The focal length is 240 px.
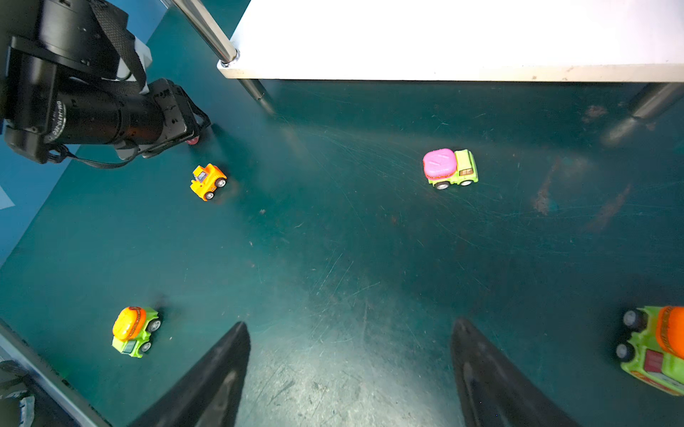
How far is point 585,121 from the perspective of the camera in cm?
23.6

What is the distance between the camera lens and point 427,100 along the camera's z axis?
11.74 inches

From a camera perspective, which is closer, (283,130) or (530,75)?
(530,75)

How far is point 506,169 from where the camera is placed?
24.3 centimetres

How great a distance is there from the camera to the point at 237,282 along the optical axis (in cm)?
28.5

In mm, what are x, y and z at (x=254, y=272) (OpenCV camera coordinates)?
(-106, 85, 284)

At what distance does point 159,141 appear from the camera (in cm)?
30.4

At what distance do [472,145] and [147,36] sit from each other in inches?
30.32

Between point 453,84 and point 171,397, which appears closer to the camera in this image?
point 171,397

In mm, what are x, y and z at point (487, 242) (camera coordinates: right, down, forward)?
(134, 42, 225)

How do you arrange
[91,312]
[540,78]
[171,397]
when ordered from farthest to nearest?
[91,312], [540,78], [171,397]

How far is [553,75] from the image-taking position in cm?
20.4

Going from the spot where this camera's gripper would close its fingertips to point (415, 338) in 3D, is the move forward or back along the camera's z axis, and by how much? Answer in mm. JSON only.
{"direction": "forward", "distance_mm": 120}

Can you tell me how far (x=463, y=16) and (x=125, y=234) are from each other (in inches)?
20.72

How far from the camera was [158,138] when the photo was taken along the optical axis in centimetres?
30.3

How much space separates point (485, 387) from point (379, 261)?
171 millimetres

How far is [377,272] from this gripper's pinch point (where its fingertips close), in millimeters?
155

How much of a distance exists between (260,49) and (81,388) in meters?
0.46

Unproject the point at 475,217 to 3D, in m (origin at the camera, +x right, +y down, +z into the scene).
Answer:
(0.129, 0.020, 0.236)

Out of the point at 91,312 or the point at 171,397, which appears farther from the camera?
the point at 91,312

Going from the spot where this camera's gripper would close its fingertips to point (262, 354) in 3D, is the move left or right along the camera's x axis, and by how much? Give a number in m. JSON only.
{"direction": "left", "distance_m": 0.083}

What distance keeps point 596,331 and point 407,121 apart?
0.24 m

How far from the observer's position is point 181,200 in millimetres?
361

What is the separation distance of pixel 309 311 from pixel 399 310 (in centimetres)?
9.2

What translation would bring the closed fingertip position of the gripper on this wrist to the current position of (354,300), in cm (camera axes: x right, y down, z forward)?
(1.2, 4.9, 14.7)

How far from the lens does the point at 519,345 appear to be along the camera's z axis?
0.19 meters

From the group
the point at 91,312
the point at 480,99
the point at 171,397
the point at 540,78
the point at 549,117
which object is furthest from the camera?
the point at 91,312
